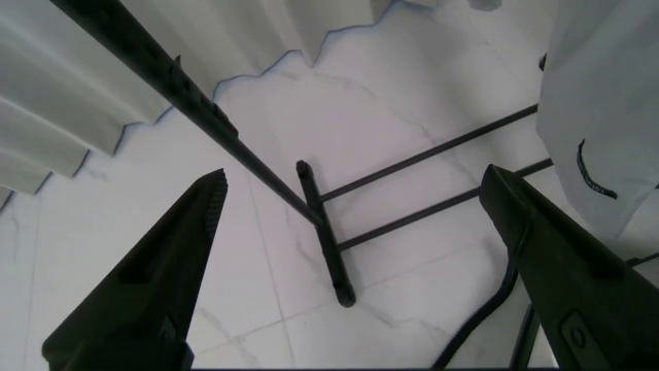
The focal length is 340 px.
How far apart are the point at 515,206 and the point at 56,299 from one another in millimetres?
1310

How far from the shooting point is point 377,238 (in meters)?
0.824

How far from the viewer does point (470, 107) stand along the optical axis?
34.63 inches

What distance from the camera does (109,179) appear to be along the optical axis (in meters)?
1.135

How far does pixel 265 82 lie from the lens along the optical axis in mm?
1111

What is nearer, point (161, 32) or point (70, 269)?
point (161, 32)

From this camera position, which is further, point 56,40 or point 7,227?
point 7,227

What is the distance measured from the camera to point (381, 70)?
1003 millimetres

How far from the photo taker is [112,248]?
1.025 meters

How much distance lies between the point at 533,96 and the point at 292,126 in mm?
657

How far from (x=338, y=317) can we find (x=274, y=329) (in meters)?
0.163

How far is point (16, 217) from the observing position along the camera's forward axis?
3.894ft

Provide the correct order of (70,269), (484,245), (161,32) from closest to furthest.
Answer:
(484,245), (161,32), (70,269)

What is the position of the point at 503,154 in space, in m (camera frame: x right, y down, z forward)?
(0.427, -0.074, 0.808)

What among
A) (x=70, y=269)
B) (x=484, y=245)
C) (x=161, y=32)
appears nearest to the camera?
(x=484, y=245)

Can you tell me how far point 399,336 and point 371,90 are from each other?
668 millimetres

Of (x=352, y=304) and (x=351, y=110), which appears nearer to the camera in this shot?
(x=352, y=304)

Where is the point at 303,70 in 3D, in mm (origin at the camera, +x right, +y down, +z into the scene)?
(-82, -373, 1087)

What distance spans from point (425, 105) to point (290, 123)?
0.398m

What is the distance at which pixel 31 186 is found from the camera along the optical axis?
1.172 m

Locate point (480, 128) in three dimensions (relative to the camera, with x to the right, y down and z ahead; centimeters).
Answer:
(38.8, -14.3, 84.4)

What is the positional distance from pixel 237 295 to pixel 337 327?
27.9 centimetres

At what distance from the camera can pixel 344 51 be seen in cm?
107.2
